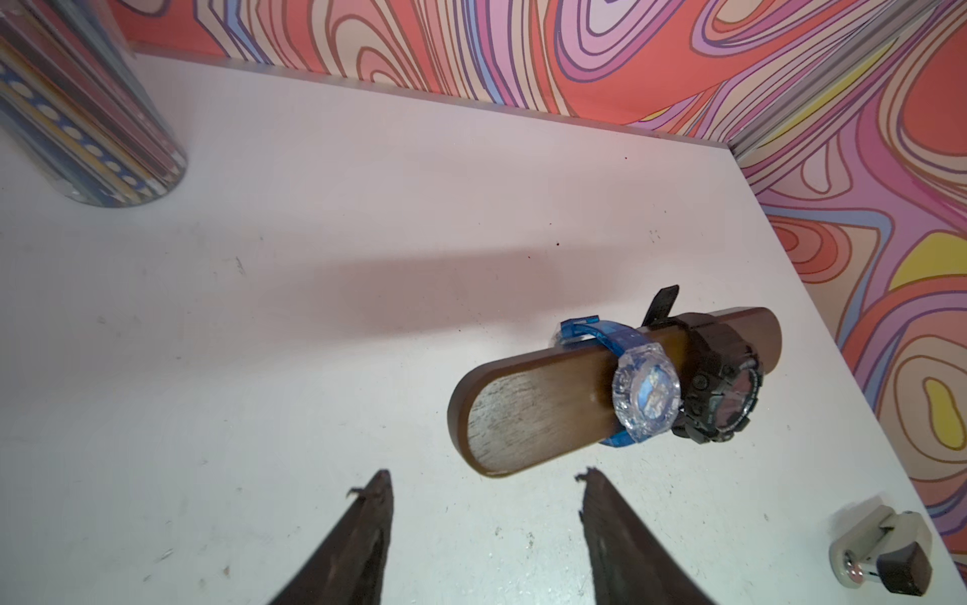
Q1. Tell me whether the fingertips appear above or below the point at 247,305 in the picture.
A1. below

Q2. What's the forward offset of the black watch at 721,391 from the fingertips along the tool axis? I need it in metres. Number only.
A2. 0.079

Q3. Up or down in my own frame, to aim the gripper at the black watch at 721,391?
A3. down

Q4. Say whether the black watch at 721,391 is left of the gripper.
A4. no

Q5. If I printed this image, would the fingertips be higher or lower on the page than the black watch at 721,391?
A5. lower

